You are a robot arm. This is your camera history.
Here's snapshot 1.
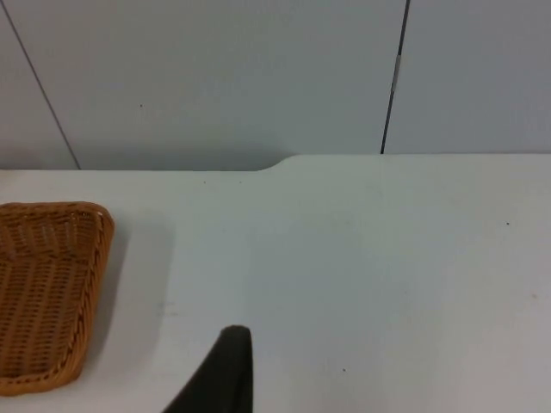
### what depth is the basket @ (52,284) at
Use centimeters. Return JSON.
{"result_cm": 55.3}

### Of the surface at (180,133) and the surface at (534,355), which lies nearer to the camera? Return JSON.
{"result": "surface at (534,355)"}

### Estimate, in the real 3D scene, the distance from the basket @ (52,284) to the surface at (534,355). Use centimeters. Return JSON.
{"result_cm": 48.0}

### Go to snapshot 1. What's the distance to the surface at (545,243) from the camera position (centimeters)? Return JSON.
{"result_cm": 57.4}

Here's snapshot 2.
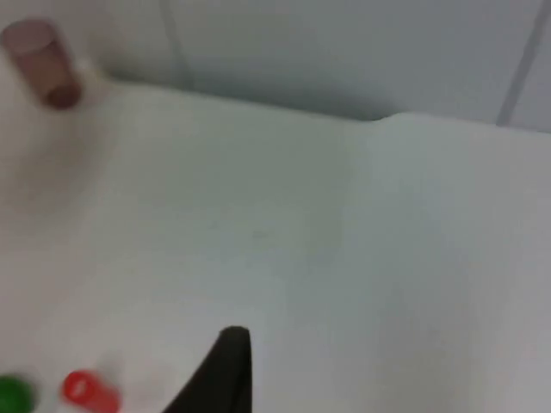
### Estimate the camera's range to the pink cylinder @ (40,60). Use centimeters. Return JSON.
{"result_cm": 61.3}

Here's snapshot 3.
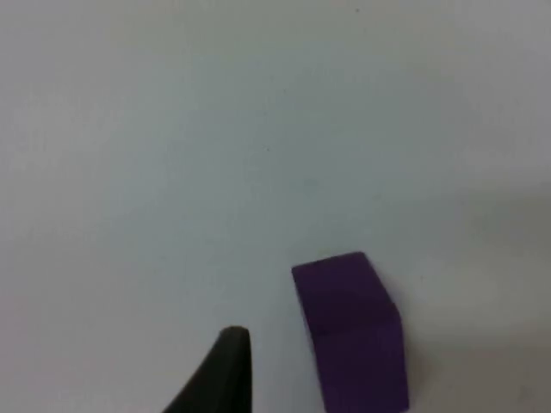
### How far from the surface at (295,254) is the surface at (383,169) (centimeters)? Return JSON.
{"result_cm": 5.0}

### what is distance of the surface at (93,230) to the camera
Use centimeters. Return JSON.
{"result_cm": 20.0}

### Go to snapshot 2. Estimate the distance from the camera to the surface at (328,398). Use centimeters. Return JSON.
{"result_cm": 45.0}

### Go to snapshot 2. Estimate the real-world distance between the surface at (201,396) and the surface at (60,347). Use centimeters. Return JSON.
{"result_cm": 45.3}

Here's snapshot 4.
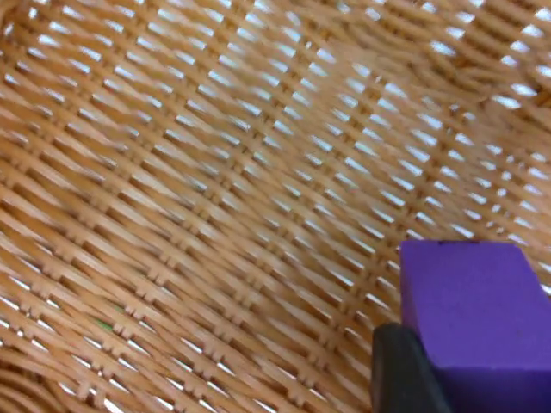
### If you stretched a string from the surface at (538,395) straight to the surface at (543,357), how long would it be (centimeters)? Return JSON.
{"result_cm": 0.8}

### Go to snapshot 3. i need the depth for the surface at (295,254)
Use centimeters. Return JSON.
{"result_cm": 19.9}

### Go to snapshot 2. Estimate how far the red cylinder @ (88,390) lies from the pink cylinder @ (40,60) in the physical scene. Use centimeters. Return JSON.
{"result_cm": 39.7}

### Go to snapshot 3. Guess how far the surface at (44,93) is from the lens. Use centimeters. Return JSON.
{"result_cm": 21.7}

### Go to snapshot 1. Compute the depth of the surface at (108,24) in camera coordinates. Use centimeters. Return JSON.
{"result_cm": 54.2}

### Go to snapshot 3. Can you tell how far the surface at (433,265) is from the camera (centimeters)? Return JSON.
{"result_cm": 19.8}

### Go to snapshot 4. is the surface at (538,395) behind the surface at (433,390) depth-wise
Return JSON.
{"result": true}

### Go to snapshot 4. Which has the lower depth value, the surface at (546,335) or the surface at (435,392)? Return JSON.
{"result": "surface at (435,392)"}

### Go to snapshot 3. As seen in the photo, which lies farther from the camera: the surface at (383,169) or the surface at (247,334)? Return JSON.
{"result": "surface at (383,169)"}

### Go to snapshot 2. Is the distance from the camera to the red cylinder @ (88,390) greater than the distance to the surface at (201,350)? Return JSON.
{"result": false}

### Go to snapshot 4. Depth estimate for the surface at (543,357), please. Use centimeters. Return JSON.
{"result_cm": 10.8}

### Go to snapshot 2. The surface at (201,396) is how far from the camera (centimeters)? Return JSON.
{"result_cm": 8.5}

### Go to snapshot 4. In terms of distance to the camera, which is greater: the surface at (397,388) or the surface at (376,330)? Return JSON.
{"result": "surface at (376,330)"}

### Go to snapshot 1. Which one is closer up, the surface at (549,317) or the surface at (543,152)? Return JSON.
{"result": "surface at (549,317)"}

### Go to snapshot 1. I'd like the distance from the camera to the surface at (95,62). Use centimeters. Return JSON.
{"result_cm": 58.0}

